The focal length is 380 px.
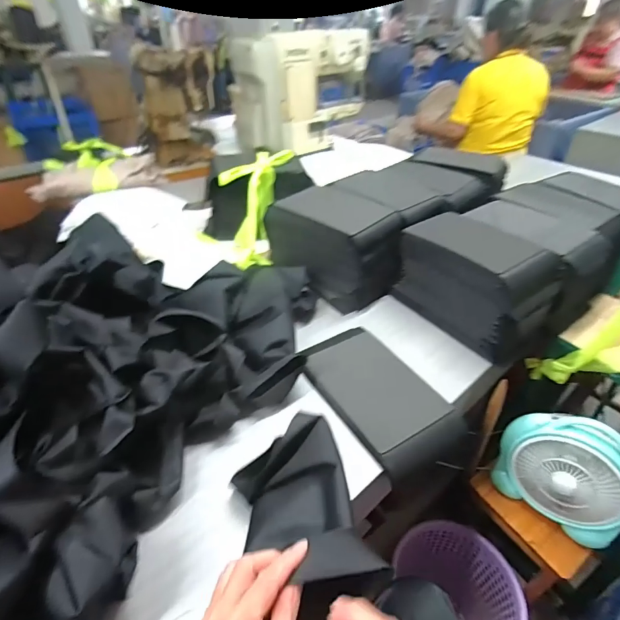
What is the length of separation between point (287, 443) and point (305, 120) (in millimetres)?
1225

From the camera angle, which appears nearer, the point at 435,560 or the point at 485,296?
the point at 485,296

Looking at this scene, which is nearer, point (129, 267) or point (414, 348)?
point (129, 267)

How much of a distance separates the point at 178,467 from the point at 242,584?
0.234 metres

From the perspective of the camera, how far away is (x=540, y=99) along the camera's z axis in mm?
1790

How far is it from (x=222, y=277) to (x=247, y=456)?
0.330m

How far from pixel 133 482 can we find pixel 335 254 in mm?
544

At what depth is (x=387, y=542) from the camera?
38.56 inches

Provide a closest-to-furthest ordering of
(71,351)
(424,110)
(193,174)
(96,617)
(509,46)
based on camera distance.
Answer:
(96,617)
(71,351)
(193,174)
(509,46)
(424,110)

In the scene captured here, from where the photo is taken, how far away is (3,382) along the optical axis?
0.427 metres

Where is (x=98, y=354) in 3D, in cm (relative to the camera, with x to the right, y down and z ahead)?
(-26.9, 5.6, 48.0)

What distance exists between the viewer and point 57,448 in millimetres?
426

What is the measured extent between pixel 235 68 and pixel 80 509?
133.9 centimetres

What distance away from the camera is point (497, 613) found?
2.751ft

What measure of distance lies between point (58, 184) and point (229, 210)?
66.7 cm

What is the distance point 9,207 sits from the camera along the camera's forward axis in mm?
1563

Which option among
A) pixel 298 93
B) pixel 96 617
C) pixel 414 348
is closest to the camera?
pixel 96 617

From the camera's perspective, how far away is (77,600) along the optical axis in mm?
341

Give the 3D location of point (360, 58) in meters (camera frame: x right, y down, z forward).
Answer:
(0.190, -0.948, 1.430)

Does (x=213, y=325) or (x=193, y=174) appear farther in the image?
(x=193, y=174)

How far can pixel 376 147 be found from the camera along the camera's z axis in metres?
1.483

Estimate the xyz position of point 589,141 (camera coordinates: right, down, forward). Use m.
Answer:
(1.456, -0.880, 1.974)

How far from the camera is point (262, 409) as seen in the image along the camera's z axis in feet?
2.022
